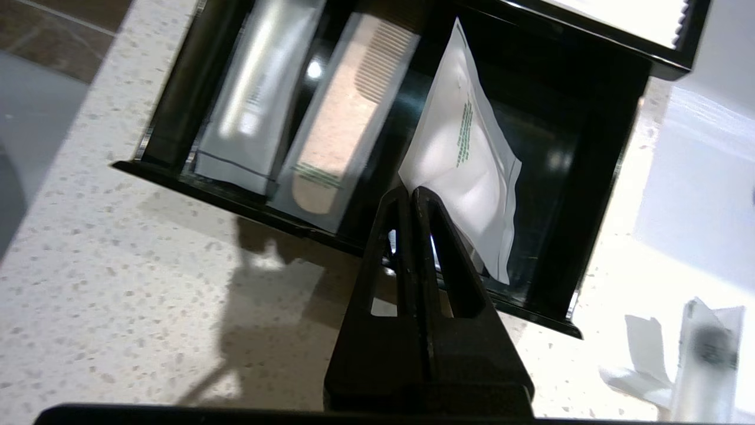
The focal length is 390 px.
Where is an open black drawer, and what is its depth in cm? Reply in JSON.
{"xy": [596, 195], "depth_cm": 17.7}
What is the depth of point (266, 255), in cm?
20.7
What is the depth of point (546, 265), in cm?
19.6
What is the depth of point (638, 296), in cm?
21.8
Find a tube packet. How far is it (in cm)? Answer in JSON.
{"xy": [247, 101], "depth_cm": 19.3}
